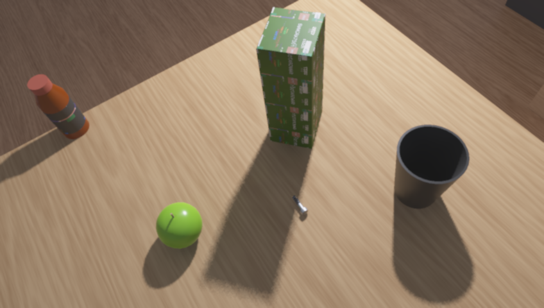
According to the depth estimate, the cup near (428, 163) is 58.4 centimeters from the camera.
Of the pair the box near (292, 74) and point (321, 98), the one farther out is point (321, 98).
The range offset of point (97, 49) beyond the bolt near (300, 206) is 149.8 centimeters.
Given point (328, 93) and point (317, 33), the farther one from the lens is point (328, 93).
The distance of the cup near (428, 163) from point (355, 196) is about 11.2 centimeters.
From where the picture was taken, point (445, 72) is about 70.5 centimeters away.
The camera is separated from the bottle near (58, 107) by 63.3 centimeters.
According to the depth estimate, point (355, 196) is 59.9 centimeters from the camera.
